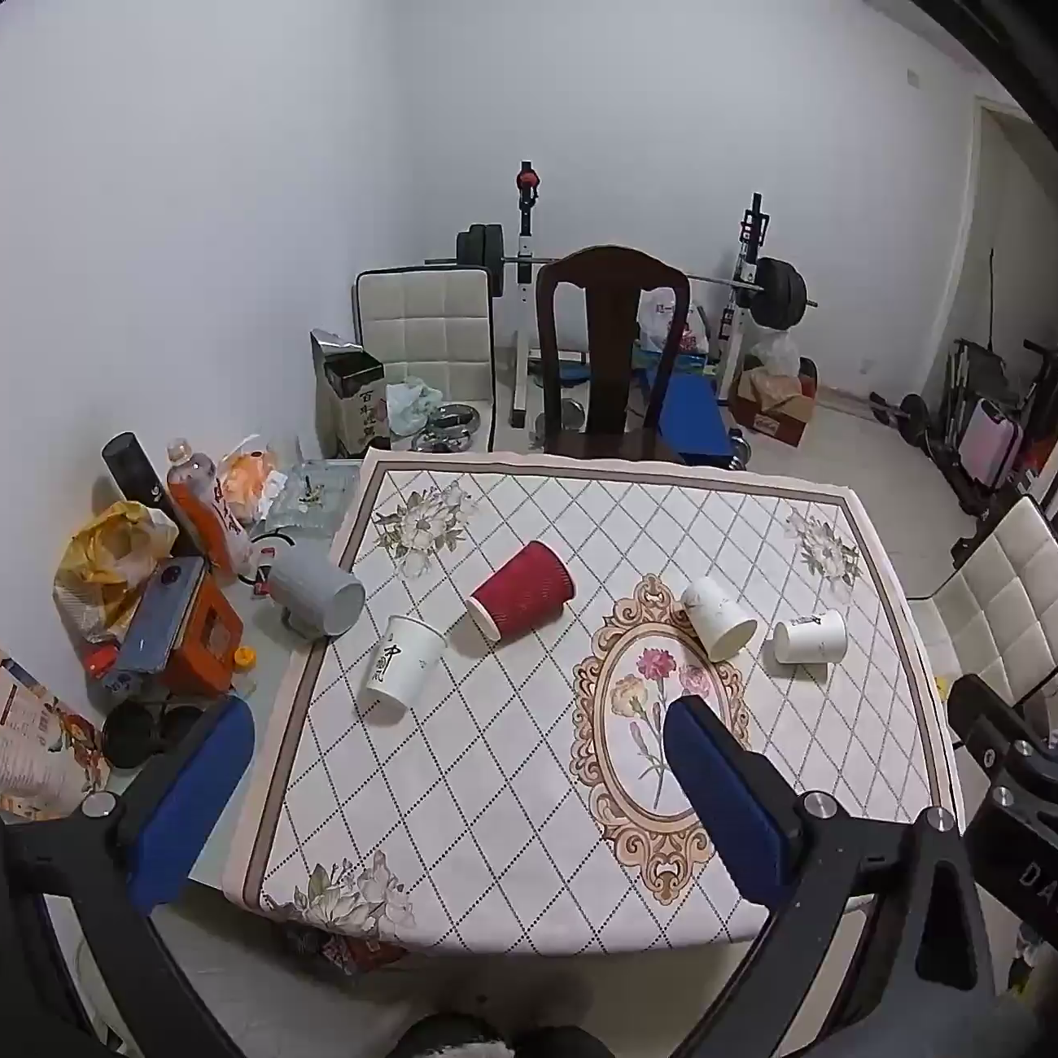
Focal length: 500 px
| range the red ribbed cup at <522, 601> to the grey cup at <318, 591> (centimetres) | 23.7 |
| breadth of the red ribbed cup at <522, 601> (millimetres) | 88 |
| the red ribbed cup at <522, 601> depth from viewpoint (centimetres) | 56.5 |
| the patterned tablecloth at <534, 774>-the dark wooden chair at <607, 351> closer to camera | patterned tablecloth |
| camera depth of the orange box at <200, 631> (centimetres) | 52.6 |
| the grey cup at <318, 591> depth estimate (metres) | 0.573 |
